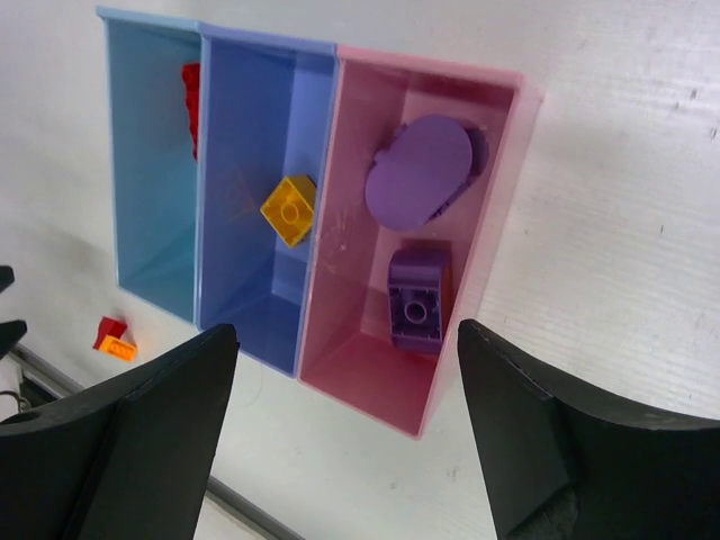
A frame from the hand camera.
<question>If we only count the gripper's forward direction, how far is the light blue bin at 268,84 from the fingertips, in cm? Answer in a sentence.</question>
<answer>To be level with the light blue bin at 268,84, the gripper must still advance 16.2 centimetres.</answer>
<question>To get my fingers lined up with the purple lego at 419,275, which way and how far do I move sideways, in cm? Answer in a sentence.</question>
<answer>The off-center distance of the purple lego at 419,275 from the gripper centerline is 3.6 centimetres to the right.</answer>
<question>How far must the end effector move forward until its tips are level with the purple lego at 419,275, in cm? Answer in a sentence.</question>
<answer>The purple lego at 419,275 lies ahead of the gripper tips, along the gripper axis, by 7.4 centimetres.</answer>
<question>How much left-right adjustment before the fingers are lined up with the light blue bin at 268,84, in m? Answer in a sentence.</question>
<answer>The left-right offset of the light blue bin at 268,84 with respect to the end effector is 0.047 metres to the left.</answer>
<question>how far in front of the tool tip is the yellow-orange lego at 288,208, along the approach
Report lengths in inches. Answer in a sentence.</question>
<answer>Along where the gripper points, the separation between its tips and the yellow-orange lego at 288,208 is 4.8 inches.</answer>
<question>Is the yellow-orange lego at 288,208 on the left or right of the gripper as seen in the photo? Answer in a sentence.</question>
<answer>Aligning the TCP with the yellow-orange lego at 288,208 requires a shift to the left.</answer>
